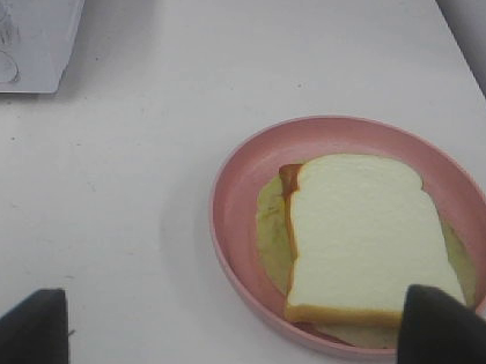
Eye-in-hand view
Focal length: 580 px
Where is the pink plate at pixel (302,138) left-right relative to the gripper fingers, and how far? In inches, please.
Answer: 2.5 in right, roughly.
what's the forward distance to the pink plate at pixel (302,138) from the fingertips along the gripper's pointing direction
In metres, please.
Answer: It's 0.363 m.
